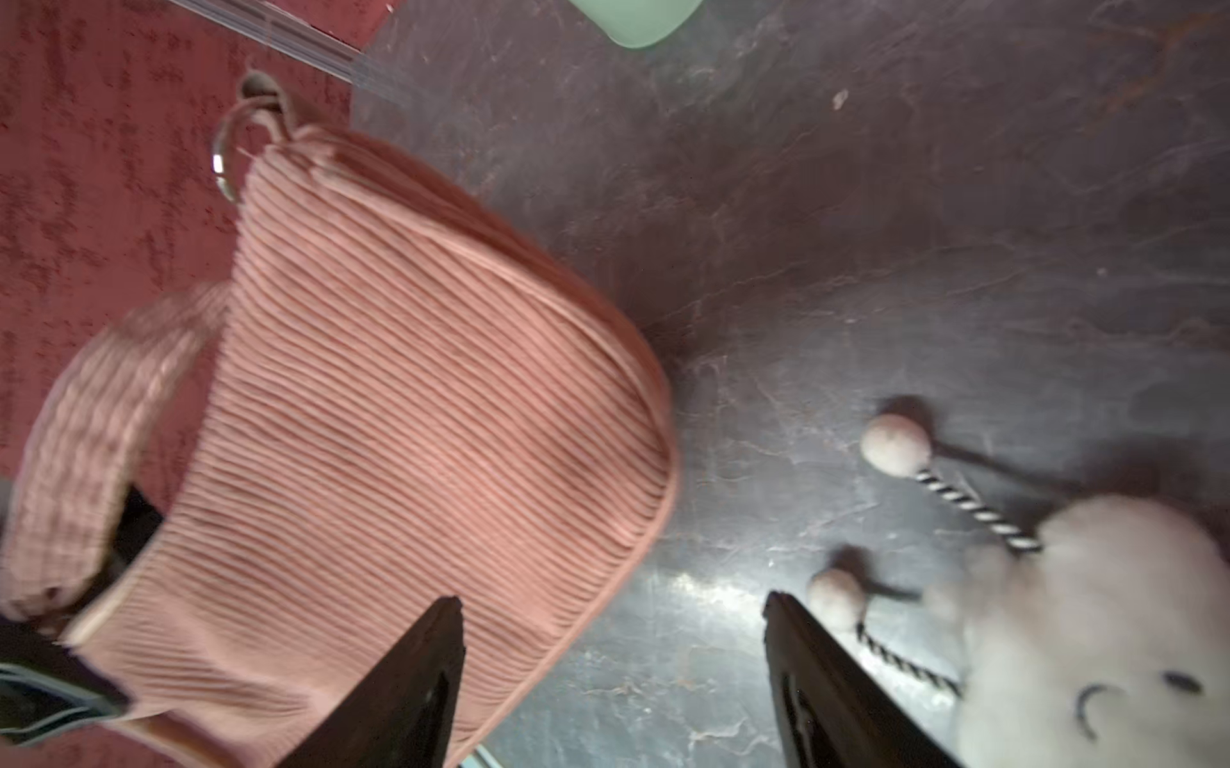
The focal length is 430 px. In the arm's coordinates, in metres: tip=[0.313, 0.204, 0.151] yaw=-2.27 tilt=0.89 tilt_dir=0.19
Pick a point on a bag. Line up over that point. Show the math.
Bag: at (437, 443)
Where the gripper would land: (822, 509)
Gap right in the image ~ -0.065 m
Gap up in the image ~ 0.033 m
Image right, in the arm's axes = (cos(yaw), sin(yaw)) = (cos(-2.27), sin(-2.27)) = (-0.644, -0.765)
Image up, in the arm's axes = (-sin(yaw), cos(yaw)) = (0.765, -0.644)
Move = gap right * image right + gap up * image up = -0.065 * (-0.644, -0.765) + 0.033 * (0.765, -0.644) = (0.067, 0.028) m
Goal = tip + move = (0.313, 0.204) + (0.067, 0.028) = (0.380, 0.232) m
Distance to move = sqrt(0.067**2 + 0.028**2) = 0.073 m
Lined up before moving (within 0.02 m)? 0.073 >= 0.02, so no
